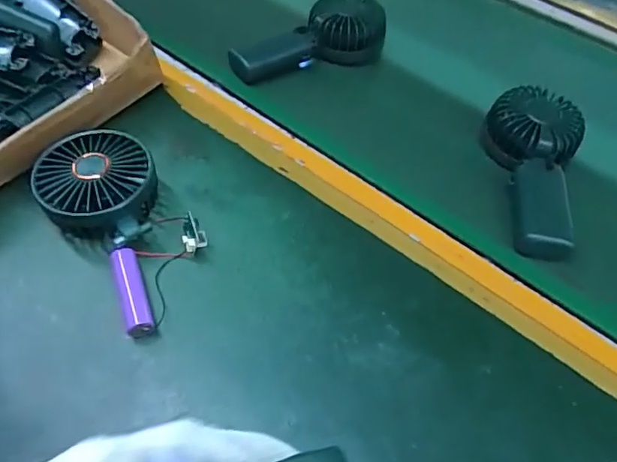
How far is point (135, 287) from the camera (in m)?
0.352
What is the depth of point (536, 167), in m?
0.432
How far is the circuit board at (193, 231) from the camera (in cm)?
39.3
